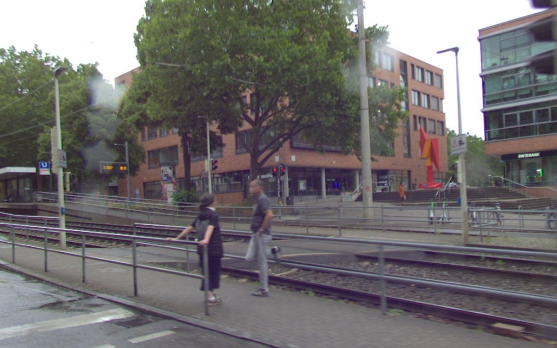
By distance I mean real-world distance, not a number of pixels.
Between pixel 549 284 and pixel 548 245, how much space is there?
325 cm

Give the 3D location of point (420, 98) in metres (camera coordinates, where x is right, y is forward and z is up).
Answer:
(18.65, 60.11, 9.55)

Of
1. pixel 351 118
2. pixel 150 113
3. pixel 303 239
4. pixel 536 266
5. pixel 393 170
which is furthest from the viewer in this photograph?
pixel 393 170

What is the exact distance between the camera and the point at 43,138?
50636mm

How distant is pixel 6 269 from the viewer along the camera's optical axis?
33.5 ft

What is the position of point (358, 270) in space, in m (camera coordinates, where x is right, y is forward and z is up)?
(1.85, 10.44, -2.16)

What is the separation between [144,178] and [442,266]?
171ft

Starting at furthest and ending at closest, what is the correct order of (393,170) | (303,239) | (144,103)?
(393,170), (144,103), (303,239)

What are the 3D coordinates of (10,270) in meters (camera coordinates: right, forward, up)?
(-5.84, 9.93, -2.06)

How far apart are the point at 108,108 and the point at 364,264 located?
39082 mm

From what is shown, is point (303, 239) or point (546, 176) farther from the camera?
point (546, 176)

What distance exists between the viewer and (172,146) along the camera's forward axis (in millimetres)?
53126

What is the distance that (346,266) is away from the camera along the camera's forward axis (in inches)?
435

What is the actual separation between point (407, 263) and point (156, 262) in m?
6.11

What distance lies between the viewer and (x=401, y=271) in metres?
10.2

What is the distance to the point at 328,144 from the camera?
31.6 metres

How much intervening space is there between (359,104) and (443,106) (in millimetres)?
43122

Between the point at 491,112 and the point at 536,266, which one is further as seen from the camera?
the point at 491,112

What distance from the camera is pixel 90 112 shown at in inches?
1713

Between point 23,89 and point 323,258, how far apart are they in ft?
190

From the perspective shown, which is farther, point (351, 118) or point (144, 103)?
point (144, 103)

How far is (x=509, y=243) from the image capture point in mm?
11929

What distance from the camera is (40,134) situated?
5184 centimetres
